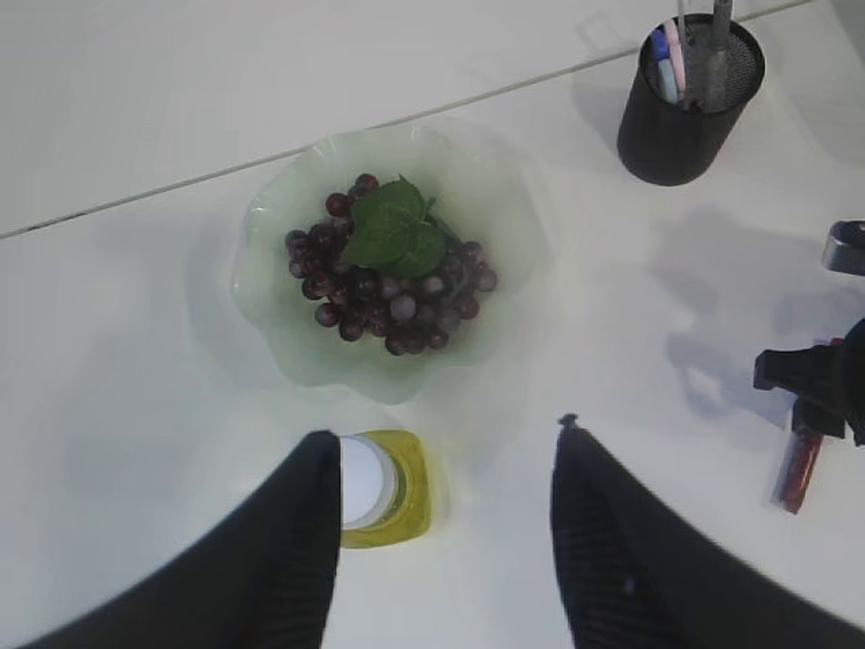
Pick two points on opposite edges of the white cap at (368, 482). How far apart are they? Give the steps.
Physical span ≈ 3.6 cm
Opposite edges: (367, 439), (369, 523)
Span in the image = √((369 − 367)² + (523 − 439)²) = 84 px
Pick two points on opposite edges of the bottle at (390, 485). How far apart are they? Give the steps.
Physical span ≈ 5.9 cm
Opposite edges: (390, 430), (392, 542)
Span in the image = √((392 − 390)² + (542 − 430)²) = 112 px
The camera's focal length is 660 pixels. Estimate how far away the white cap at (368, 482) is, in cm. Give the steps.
Distance from the camera = focal length × physical span / span in the image = 660 × 3.6 / 84 = 28.3 cm
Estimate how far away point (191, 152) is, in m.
0.61
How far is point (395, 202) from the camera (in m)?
0.49
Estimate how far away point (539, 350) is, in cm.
51.4
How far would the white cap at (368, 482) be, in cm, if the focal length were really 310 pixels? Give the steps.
Distance from the camera = focal length × physical span / span in the image = 310 × 3.6 / 84 = 13.3 cm
